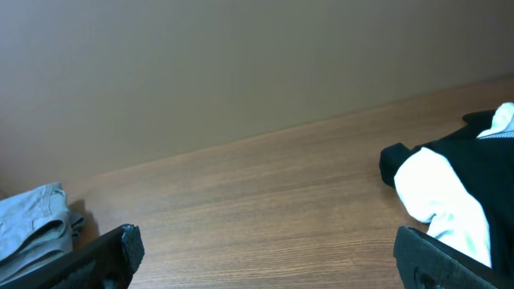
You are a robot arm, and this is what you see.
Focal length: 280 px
- black garment position in the image: (463, 155)
